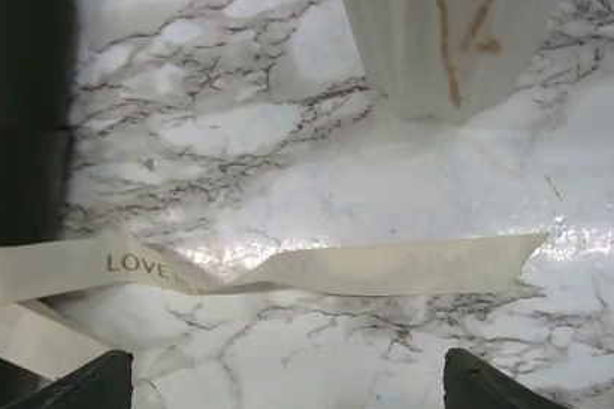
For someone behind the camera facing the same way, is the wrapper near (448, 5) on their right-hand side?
yes
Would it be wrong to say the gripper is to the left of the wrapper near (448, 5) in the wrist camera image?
no
